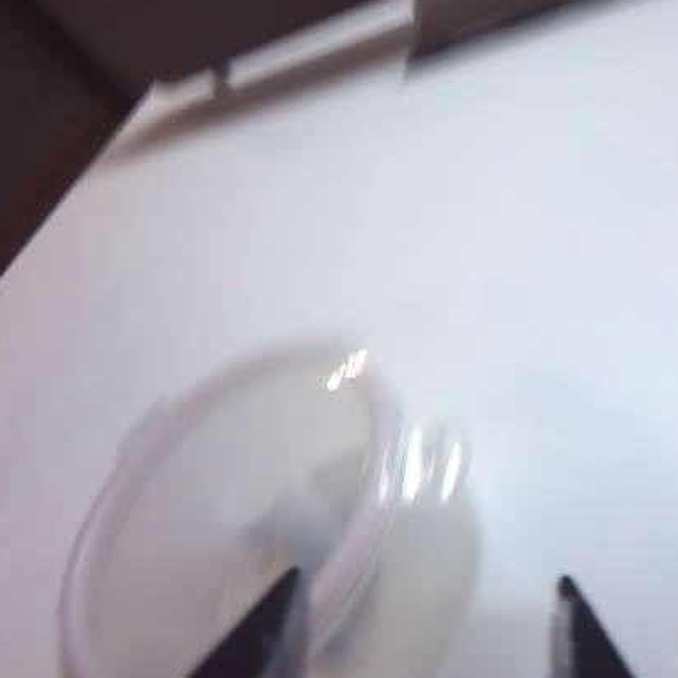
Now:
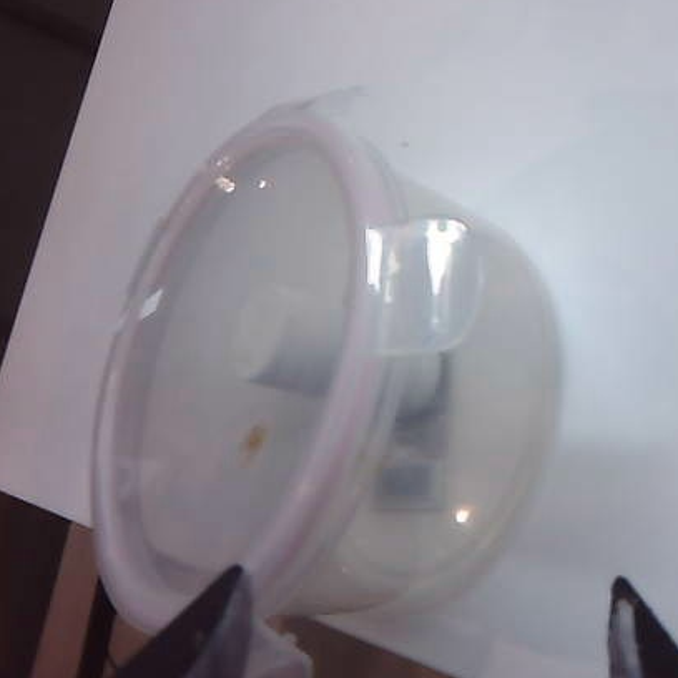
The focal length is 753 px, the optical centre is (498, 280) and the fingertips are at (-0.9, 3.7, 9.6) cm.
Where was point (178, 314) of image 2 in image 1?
[162, 478]
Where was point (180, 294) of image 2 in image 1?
[166, 463]
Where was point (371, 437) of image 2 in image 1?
[369, 563]
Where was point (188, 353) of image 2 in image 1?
[170, 511]
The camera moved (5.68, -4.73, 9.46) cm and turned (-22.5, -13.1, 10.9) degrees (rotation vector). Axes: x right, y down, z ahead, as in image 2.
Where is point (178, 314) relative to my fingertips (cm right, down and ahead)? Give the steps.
Match in image 1: (162, 478)
Lens distortion: small
With the camera's turn undone = (162, 478) rotated by (22.5, 13.1, -10.9) degrees = (373, 213)
Disparity in x = 373 - 178 = 195 px
Pixels from centre = 373 - 498 = -125 px
Depth = (focal length * move right - pixels from centre * move ahead) / disparity = (753 * 5.68 - (-125) * 9.46) / 195 = (4277.04 - (-1182.5)) / 195 = 5459.54 / 195 = 28.0 cm
Right of the camera = (x - centre x) * depth / focal length = (178 - 498) * 28.0 / 753 = -11.9 cm
Down from the camera = (y - centre y) * depth / focal length = (314 - 280) * 28.0 / 753 = 1.3 cm
Offset = (right, down, depth) - fingertips = (-11.9, 1.3, 28.0) - (-0.9, 3.7, 9.6) = (-11.0, -2.4, 18.4) cm
Between the fingers? no
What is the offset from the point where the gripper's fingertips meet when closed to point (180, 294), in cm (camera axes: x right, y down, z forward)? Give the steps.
Match in image 1: (166, 463)
Lens distortion: small
With the camera's turn undone = (166, 463) rotated by (22.5, 13.1, -10.9) degrees = (372, 200)
Disparity in x = 372 - 180 = 192 px
Pixels from centre = 372 - 498 = -126 px
Depth = (focal length * move right - pixels from centre * move ahead) / disparity = (753 * 5.68 - (-126) * 9.46) / 192 = (4277.04 - (-1191.96)) / 192 = 5469 / 192 = 28.5 cm
Right of the camera ≈ -11.9 cm
Down from the camera ≈ 0.6 cm
Offset = (right, down, depth) - fingertips = (-11.9, 0.6, 28.5) - (-0.9, 3.7, 9.6) = (-11.0, -3.1, 18.9) cm
Between the fingers? no
